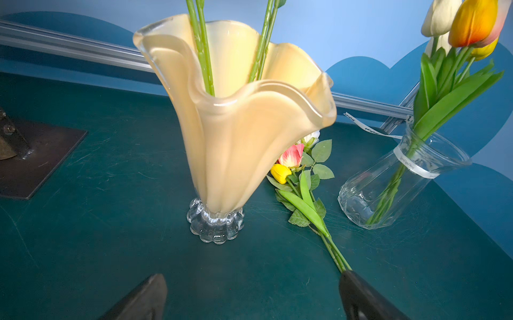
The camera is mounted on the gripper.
Operator: How far does the TCP still need to travel forward to reach the level of the dark base plate at pixel (x=41, y=155)?
Robot: around 18.3 cm
Operator: Do we move right or left to line up with the dark base plate at pixel (x=41, y=155)?
Robot: left
Operator: How far ahead of your fingertips is the yellow tulip at pixel (x=280, y=173), counting only the way the gripper faces?
Robot: around 24.2 cm
Operator: How far left/right must the TCP travel to sit in line with the yellow tulip at pixel (x=280, y=173)?
Robot: 5.2 cm right
